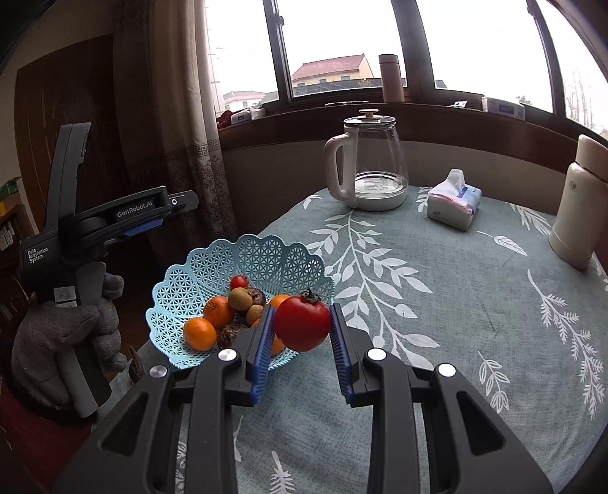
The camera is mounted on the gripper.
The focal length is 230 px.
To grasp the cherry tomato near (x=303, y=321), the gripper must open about 2.8 centimetres.
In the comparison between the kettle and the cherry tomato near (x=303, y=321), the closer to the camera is the cherry tomato.
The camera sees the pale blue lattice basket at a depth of 32.4 centimetres.
